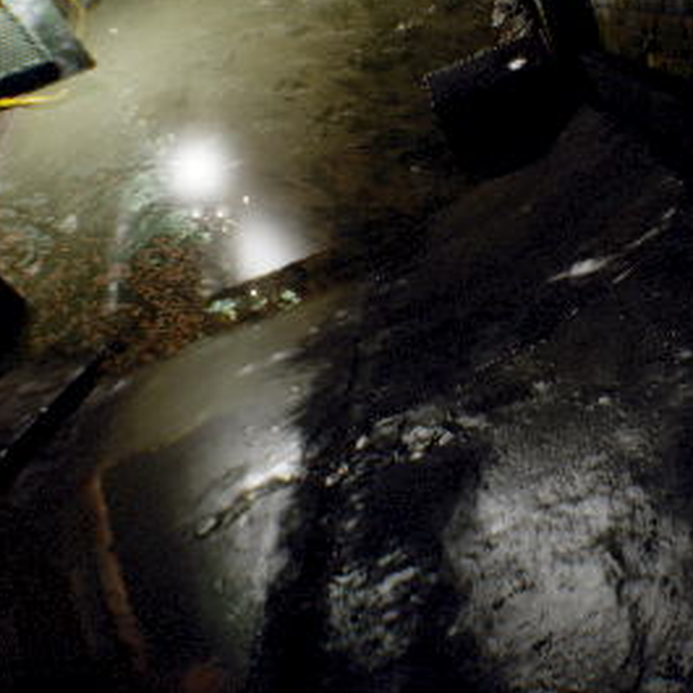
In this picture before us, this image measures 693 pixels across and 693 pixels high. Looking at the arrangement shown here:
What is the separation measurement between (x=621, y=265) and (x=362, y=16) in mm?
5324

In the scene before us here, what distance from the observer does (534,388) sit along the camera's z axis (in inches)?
88.2

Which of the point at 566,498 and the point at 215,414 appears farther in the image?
the point at 215,414

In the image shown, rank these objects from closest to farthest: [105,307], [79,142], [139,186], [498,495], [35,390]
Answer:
1. [498,495]
2. [35,390]
3. [105,307]
4. [139,186]
5. [79,142]

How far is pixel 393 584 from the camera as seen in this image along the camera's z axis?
191 centimetres

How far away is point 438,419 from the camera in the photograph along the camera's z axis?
244 cm

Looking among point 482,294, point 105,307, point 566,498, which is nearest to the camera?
point 566,498

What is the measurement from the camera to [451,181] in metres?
5.06

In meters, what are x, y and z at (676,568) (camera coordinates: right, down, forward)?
(0.54, 0.36, 1.39)

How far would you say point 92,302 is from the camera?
589cm

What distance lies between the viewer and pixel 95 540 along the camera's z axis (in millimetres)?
3137

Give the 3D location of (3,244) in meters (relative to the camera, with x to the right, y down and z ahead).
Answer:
(-2.32, -0.77, 6.40)

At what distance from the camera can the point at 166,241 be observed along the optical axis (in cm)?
621

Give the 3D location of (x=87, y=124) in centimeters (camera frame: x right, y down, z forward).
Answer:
(-214, -192, 742)

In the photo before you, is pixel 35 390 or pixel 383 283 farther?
pixel 35 390

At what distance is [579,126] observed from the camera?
12.5 feet

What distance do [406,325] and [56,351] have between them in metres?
2.85

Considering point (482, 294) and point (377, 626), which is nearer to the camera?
point (377, 626)

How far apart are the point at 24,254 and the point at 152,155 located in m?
1.19

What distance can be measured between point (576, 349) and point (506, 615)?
0.84 metres

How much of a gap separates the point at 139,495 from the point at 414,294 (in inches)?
48.1

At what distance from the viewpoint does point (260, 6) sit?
7794 mm

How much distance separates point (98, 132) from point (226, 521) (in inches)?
210
